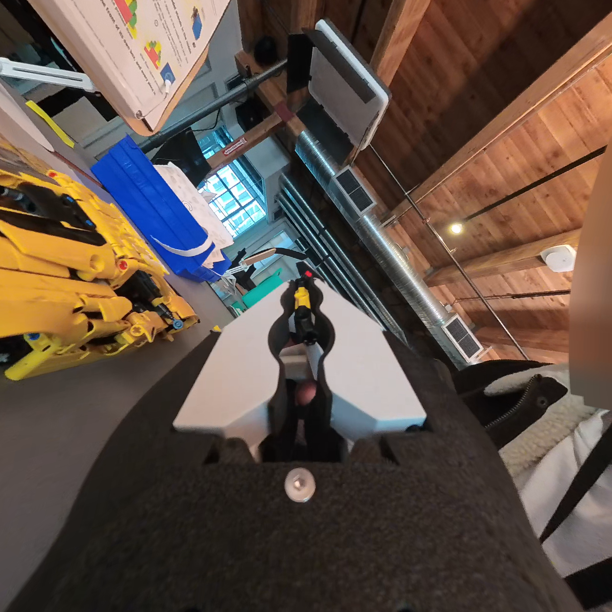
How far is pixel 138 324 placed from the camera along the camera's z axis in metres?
0.16

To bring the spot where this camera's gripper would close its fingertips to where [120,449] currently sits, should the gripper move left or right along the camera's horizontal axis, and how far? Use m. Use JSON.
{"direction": "left", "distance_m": 0.042}

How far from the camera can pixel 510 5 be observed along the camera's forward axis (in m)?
1.83

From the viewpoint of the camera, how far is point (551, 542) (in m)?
0.20

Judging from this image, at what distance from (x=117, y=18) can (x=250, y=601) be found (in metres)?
0.53

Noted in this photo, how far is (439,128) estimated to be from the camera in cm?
283.2

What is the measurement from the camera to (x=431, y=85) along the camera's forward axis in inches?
102.95

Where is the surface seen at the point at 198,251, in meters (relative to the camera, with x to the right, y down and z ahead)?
(-0.209, -0.107, 0.498)

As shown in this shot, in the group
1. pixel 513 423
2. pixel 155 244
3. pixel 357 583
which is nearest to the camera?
pixel 357 583

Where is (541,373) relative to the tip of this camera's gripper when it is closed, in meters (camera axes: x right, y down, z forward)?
(0.266, 0.091, 0.138)

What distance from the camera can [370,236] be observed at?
3.87 m

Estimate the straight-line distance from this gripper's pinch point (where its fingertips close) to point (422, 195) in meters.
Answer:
3.59

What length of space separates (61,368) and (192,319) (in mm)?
145

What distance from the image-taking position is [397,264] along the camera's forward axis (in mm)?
3872

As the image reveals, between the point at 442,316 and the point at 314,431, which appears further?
the point at 442,316

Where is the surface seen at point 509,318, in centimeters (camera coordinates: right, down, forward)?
(303.0, 18.7, 382.3)

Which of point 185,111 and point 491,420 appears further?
point 185,111

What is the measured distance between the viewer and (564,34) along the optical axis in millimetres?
1722

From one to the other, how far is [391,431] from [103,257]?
0.16m

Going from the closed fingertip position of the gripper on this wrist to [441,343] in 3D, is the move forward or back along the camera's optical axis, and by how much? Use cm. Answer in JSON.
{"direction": "forward", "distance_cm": 396.1}

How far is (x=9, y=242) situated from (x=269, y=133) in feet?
17.17

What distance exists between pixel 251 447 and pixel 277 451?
23.2cm

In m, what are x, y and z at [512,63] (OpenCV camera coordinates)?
(1.623, -1.912, 2.022)

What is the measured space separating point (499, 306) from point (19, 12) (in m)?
5.17

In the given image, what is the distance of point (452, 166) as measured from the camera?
2.58 metres

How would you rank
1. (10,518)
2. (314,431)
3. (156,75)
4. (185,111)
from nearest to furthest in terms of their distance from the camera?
(10,518) → (314,431) → (156,75) → (185,111)

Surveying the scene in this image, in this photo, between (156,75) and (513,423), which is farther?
(156,75)
